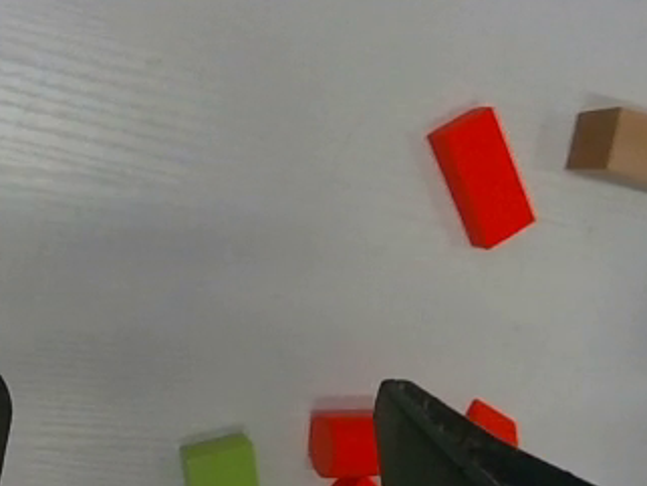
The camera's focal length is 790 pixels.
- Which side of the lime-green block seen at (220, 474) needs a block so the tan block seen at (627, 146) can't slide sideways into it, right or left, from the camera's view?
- Right
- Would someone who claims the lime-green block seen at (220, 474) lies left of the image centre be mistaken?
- No
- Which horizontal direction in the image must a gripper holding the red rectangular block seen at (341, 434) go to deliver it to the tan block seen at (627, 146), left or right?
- Right
